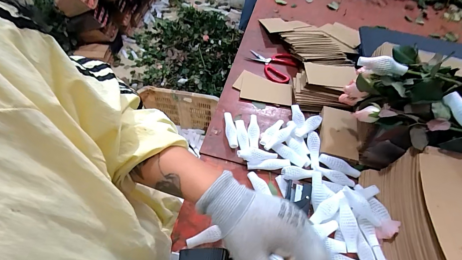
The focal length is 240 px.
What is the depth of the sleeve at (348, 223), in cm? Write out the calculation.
Edges: (340, 200), (356, 253)
Physical span ≈ 9.9 cm
Span in pixels = √((356 - 340)² + (253 - 200)²) = 55 px
Depth = focal length · physical span / span in pixels = 240 · 9.9 / 55 = 43.2 cm
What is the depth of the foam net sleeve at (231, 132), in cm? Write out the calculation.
Edges: (228, 112), (233, 148)
Physical span ≈ 8.6 cm
Span in pixels = √((233 - 228)² + (148 - 112)²) = 36 px
Depth = focal length · physical span / span in pixels = 240 · 8.6 / 36 = 57.3 cm
